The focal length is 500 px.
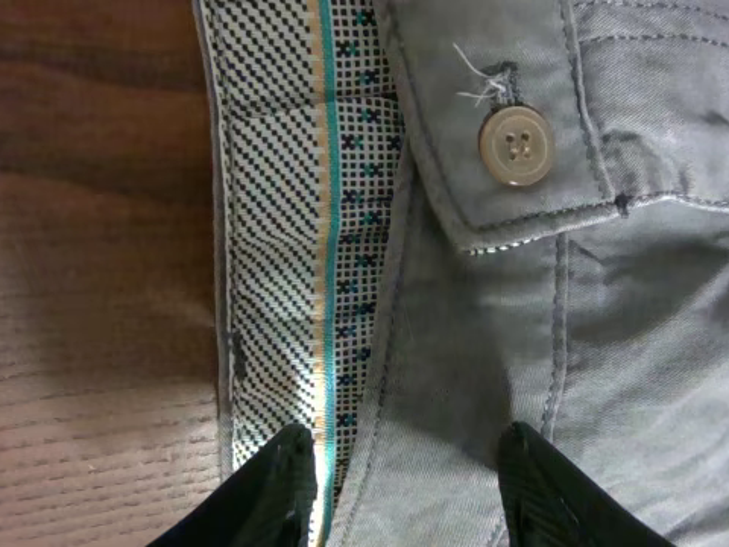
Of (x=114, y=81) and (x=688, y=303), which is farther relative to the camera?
(x=688, y=303)

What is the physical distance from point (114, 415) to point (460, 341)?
72 millimetres

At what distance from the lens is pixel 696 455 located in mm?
125

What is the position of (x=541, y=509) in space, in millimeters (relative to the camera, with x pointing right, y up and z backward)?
(25, -34, -68)

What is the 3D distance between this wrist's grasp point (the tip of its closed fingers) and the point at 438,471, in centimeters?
1.9

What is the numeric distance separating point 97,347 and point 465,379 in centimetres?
7.3

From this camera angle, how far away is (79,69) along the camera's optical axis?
86mm

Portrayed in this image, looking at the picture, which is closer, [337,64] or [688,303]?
[337,64]

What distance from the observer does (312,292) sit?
3.87 inches

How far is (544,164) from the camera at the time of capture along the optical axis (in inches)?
3.58

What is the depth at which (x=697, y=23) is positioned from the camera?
0.097 meters

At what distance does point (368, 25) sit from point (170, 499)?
4.16 inches

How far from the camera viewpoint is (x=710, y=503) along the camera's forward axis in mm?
134

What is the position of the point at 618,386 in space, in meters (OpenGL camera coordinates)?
(0.060, -0.027, -0.111)

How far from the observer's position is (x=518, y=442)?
8.1cm

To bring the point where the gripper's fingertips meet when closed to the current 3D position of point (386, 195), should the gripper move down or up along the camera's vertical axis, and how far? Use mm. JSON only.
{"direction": "up", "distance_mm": 49}

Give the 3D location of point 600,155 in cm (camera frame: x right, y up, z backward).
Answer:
(4.7, 2.3, -9.4)

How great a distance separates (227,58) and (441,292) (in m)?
0.058

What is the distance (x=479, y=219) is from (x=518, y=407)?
0.045 m

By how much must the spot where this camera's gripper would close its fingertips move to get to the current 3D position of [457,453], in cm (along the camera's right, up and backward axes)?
(1.3, -0.6, -1.3)

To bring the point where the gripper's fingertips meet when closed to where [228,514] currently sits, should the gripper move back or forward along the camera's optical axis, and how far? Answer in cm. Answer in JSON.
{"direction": "back", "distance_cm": 3.3}

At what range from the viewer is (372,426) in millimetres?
105

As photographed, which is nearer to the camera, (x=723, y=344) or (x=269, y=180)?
(x=269, y=180)

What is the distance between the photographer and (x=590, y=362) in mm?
108

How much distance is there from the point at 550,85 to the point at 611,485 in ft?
0.330
